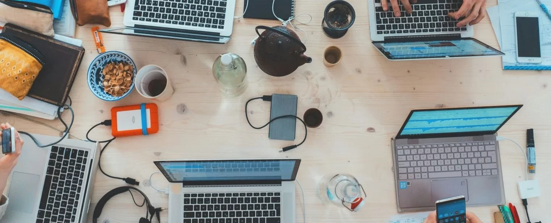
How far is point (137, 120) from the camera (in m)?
1.022
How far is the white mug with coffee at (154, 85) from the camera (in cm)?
100.1
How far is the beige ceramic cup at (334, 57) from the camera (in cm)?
104.8
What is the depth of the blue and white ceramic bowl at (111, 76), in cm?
98.8
